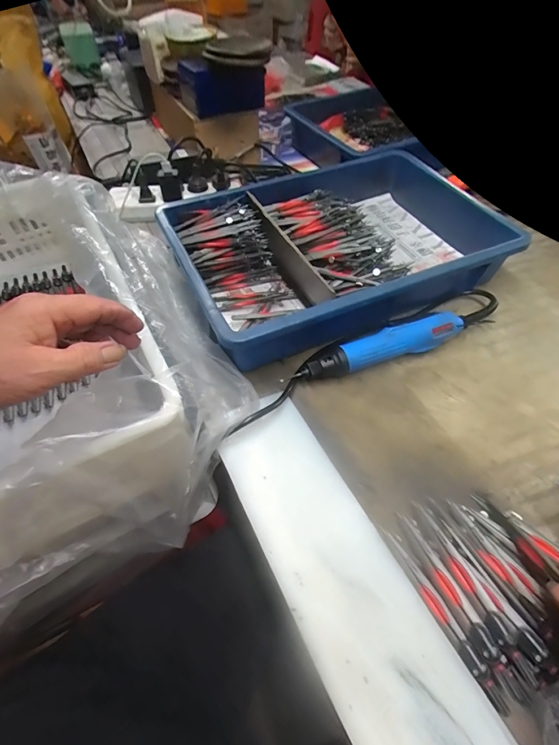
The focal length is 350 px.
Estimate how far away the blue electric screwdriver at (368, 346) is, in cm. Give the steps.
Edges: (293, 376), (465, 325)
True span across the view ~ 21.2 cm
Apparent span = sqrt((465 - 293)**2 + (376 - 325)**2) = 179 px
Depth = focal length * true span / apparent span = 350 * 21.2 / 179 = 41.5 cm
